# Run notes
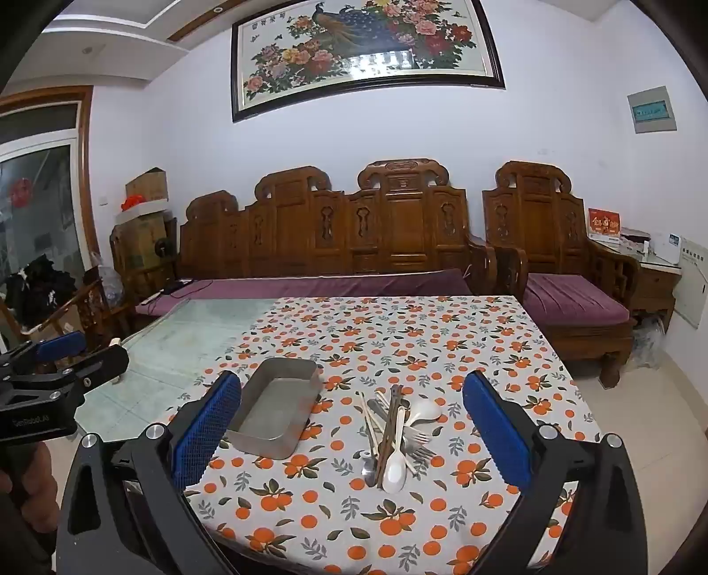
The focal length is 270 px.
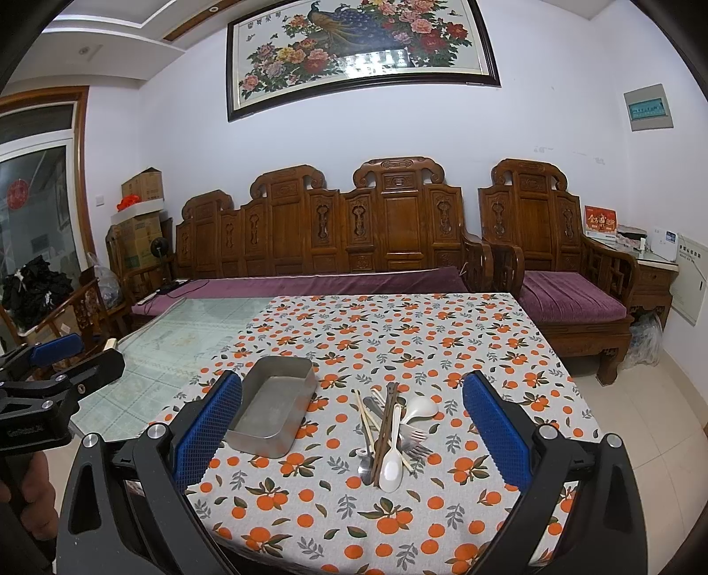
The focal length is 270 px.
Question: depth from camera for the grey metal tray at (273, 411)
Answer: ~45.2 centimeters

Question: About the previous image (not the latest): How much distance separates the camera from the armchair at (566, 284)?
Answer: ~107.8 centimeters

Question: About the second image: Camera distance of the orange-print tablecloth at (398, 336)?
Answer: ~66.2 centimeters

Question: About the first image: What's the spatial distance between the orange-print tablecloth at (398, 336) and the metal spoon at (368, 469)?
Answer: ~38.2 centimeters

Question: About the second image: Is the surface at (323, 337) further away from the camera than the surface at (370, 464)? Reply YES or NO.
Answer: YES

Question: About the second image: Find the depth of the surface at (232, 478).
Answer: ~31.4 centimeters

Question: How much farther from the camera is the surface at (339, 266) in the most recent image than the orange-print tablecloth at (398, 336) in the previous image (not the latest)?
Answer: 90.6 centimeters

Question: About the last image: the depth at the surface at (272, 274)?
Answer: ~169.3 centimeters

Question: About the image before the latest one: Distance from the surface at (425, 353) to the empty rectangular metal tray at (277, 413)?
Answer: ~34.6 centimeters

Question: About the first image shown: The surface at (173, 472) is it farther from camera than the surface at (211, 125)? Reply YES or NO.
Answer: NO

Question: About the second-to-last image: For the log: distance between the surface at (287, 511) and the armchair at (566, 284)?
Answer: ~147.9 centimeters

